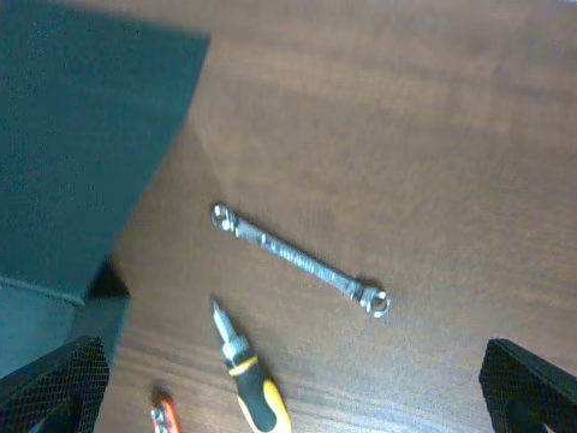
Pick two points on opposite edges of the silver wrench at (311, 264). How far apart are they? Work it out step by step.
Real size ≈ 17.2 cm
Edges: (213, 209), (388, 308)
Apparent size = √((388 - 213)² + (308 - 209)²) = 201 px
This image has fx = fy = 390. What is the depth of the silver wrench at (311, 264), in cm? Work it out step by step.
Depth = focal length × real size / apparent size = 390 × 17.2 / 201 = 33.4 cm
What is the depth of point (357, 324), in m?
0.328
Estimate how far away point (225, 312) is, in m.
0.329
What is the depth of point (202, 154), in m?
0.348
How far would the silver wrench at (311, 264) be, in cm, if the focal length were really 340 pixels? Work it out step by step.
Depth = focal length × real size / apparent size = 340 × 17.2 / 201 = 29.1 cm
